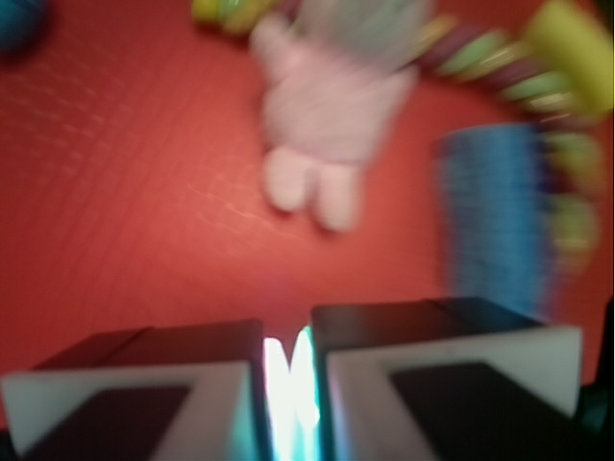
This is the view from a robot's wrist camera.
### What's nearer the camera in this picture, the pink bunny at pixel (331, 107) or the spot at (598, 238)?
pink bunny at pixel (331, 107)

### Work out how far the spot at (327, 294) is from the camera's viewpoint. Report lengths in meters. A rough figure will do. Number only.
0.12

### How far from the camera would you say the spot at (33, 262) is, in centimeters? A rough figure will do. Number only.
12

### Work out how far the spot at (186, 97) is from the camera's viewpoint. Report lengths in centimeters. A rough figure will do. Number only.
12

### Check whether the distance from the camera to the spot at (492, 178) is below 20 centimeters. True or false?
true

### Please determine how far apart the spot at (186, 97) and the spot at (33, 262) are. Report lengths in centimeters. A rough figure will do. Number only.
9

